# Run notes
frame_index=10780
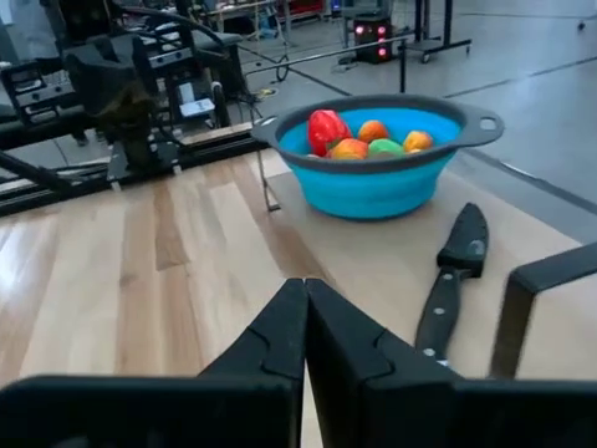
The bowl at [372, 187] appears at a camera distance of 36 cm.
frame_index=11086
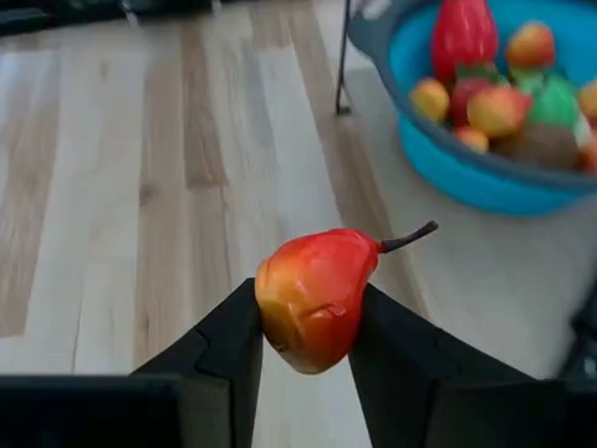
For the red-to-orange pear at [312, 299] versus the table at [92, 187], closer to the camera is the red-to-orange pear.
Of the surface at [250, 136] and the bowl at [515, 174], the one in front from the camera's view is the bowl at [515, 174].
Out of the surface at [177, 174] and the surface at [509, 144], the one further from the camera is the surface at [177, 174].
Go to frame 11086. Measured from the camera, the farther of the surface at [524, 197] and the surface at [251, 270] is the surface at [251, 270].
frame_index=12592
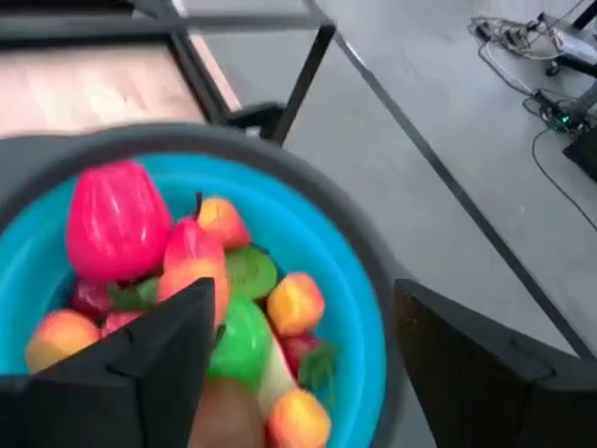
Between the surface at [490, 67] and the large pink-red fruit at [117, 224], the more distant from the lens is the surface at [490, 67].
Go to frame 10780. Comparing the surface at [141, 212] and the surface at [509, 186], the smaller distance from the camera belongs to the surface at [141, 212].
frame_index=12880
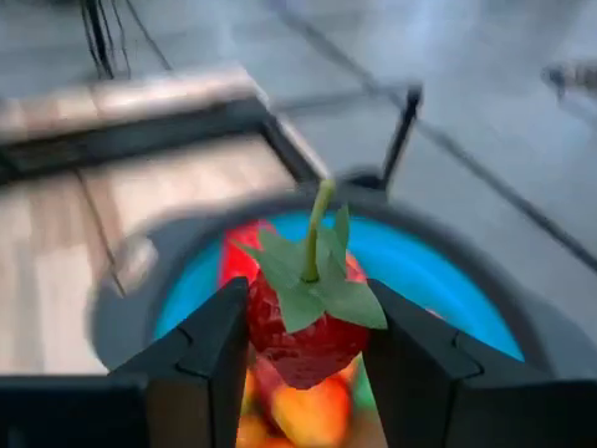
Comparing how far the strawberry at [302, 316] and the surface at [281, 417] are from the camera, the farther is the surface at [281, 417].
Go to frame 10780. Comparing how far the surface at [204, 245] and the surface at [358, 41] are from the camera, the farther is the surface at [358, 41].
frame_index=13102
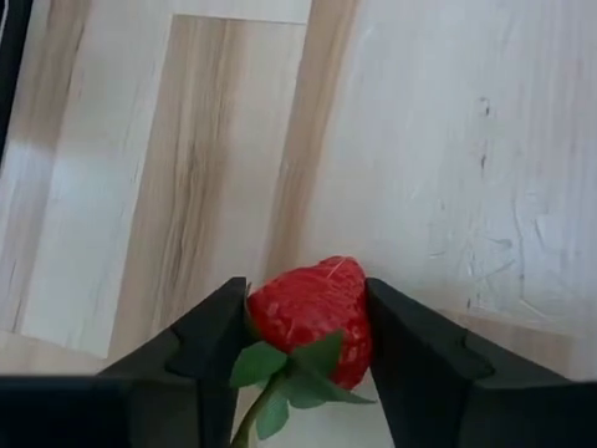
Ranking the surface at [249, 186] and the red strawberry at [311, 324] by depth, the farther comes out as the surface at [249, 186].
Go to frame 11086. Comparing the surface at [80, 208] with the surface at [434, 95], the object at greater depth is the surface at [80, 208].
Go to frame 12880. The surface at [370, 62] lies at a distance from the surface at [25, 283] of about 272 cm.
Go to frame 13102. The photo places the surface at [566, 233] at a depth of 10 cm.
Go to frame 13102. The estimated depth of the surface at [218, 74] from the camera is 12 cm.
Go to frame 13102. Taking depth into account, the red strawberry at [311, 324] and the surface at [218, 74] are 8 cm apart.
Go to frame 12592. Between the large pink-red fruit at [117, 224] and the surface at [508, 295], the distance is 169 cm.
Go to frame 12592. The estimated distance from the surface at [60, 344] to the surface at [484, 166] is 211 cm.
